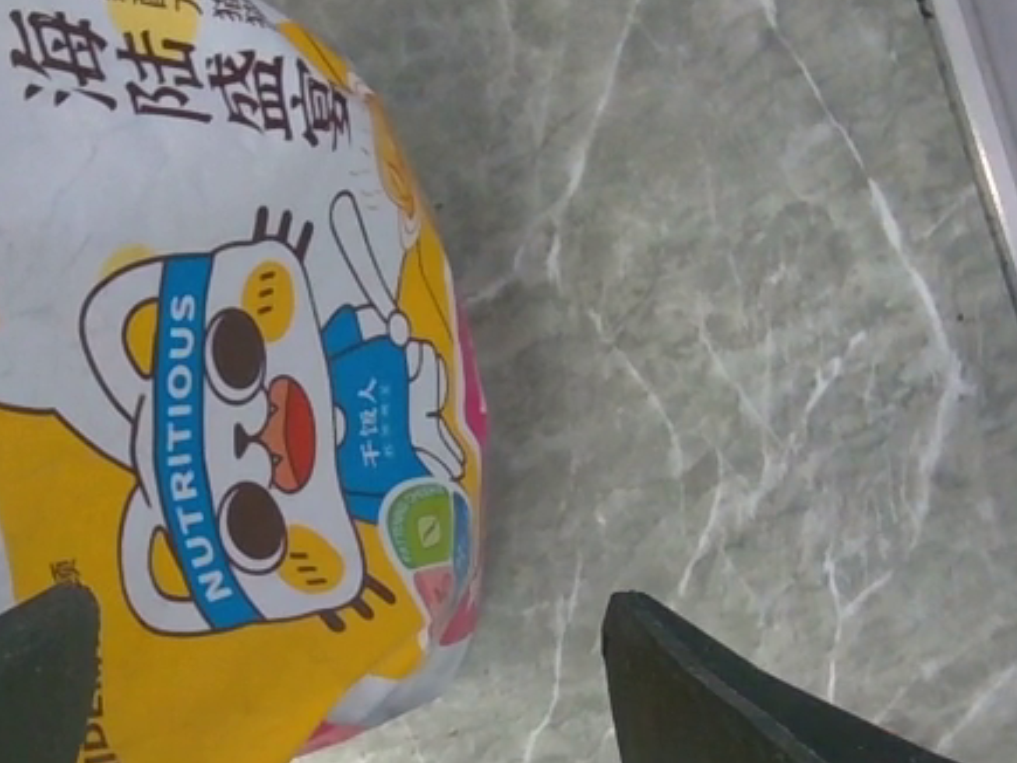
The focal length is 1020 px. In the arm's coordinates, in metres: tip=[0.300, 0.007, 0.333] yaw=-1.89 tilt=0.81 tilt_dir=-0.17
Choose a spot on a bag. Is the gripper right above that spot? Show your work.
Bag: at (169, 387)
Going straight down, the gripper lands at: (465, 487)
Gap right in the picture ≈ -0.066 m
Gap up in the picture ≈ 0.033 m
Picture right, in the arm's axes = (cos(yaw), sin(yaw)) = (cos(-1.89), sin(-1.89)) = (-0.314, -0.949)
Picture up, in the arm's axes = (-sin(yaw), cos(yaw)) = (0.949, -0.314)
Move = gap right · picture right + gap up · picture up = -0.066 · (-0.314, -0.949) + 0.033 · (0.949, -0.314) = (0.052, 0.052) m
New position = tip + move = (0.300, 0.007) + (0.052, 0.052) = (0.352, 0.059) m
Length of the move = √(0.052² + 0.052²) = 0.074 m
Lined up (within 0.02 m)? 0.074 ≥ 0.02, so no
